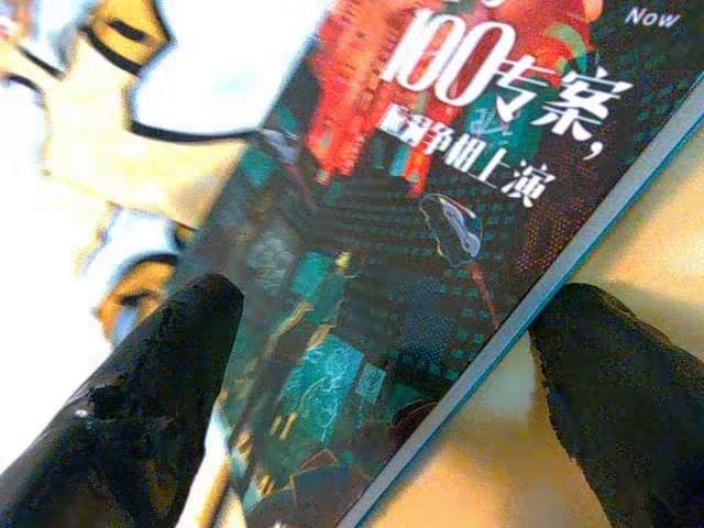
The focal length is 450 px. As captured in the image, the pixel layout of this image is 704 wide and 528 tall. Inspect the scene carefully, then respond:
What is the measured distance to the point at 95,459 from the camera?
0.175ft

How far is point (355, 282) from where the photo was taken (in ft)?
0.411

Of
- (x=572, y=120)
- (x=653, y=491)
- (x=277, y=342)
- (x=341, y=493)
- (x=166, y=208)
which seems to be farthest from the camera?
(x=166, y=208)

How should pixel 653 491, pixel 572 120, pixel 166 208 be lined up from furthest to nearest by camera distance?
pixel 166 208 > pixel 572 120 > pixel 653 491

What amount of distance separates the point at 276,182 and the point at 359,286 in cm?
6.4

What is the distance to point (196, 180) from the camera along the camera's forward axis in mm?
199

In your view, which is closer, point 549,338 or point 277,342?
point 549,338

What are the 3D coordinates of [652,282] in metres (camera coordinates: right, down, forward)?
(0.060, 0.004, 0.088)

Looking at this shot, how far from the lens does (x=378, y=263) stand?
0.117 meters

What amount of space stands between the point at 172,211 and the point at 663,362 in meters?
0.195

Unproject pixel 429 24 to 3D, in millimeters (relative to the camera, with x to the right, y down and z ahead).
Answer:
(22, -68, 125)

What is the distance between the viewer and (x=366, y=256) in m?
0.122

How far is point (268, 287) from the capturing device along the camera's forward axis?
158mm

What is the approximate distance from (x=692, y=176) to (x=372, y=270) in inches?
2.82

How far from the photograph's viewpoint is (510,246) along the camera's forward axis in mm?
89

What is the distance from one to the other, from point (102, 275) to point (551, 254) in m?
0.223

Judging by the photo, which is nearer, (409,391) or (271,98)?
(409,391)

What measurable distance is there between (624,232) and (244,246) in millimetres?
128

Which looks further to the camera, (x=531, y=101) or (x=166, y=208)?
(x=166, y=208)

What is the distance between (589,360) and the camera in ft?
0.249

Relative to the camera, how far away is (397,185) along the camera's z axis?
0.118 meters

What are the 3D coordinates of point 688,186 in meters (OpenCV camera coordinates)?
(0.065, -0.015, 0.085)

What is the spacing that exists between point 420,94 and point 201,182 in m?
0.114
